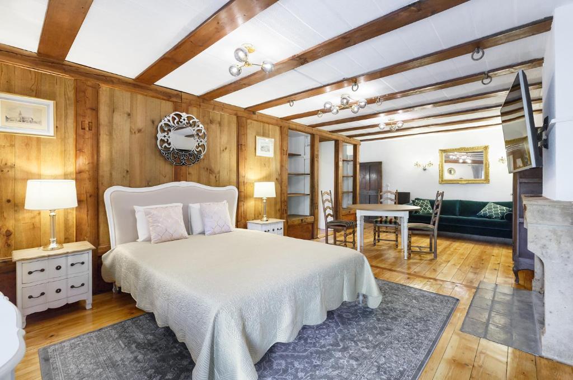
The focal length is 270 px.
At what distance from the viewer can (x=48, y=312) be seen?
2.55 meters

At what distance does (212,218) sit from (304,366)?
207 cm

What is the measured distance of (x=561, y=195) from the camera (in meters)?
2.00

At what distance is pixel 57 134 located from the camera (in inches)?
108

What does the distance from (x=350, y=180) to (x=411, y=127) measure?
7.04 ft

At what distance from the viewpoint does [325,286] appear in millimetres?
2084

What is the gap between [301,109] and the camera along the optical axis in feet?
14.9

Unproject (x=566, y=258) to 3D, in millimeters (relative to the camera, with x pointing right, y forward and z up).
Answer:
(1997, 1907, -490)

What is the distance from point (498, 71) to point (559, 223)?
74.5 inches

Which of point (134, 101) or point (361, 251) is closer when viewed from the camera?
point (134, 101)

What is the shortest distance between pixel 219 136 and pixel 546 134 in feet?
12.5

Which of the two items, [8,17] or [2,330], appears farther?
[8,17]

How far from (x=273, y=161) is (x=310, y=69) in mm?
2277

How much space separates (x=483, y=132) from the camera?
253 inches

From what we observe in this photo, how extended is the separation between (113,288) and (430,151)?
24.8ft

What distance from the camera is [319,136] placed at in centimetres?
612

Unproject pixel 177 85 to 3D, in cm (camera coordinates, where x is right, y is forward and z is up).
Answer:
(-141, 344, 135)

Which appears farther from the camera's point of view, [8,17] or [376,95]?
[376,95]

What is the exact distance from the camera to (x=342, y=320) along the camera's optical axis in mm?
2381

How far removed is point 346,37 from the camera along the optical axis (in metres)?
2.23

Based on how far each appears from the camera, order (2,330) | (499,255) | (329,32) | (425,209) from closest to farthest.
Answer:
1. (2,330)
2. (329,32)
3. (499,255)
4. (425,209)

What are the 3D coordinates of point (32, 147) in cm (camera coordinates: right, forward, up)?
(-248, 261, 41)

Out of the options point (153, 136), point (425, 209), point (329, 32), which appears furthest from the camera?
point (425, 209)
